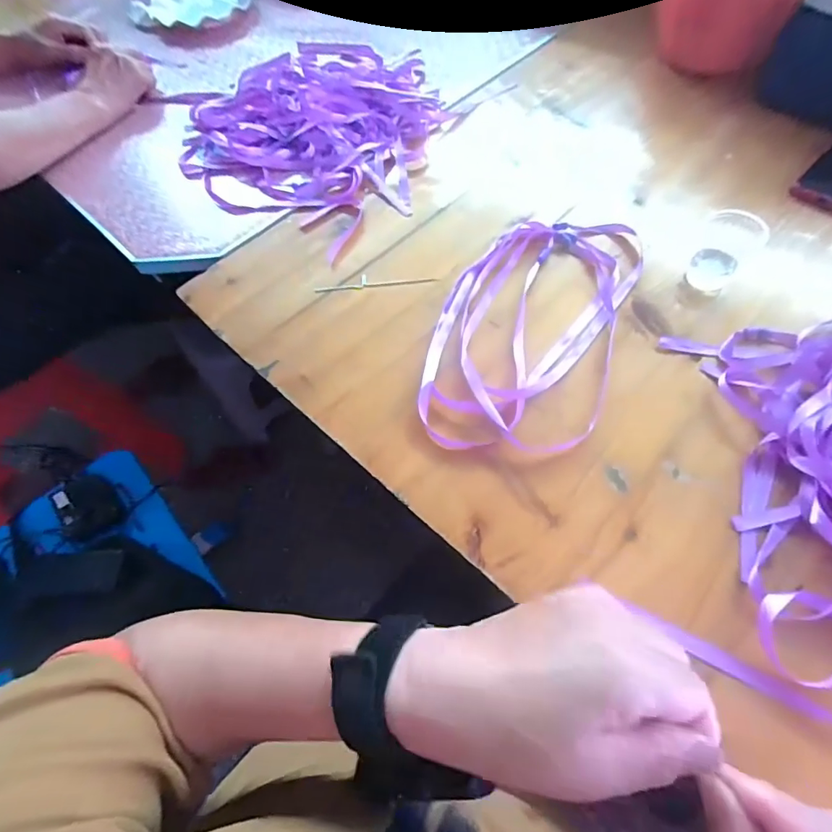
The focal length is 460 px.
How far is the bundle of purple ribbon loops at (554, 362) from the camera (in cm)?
41.7
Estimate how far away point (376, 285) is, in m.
0.464
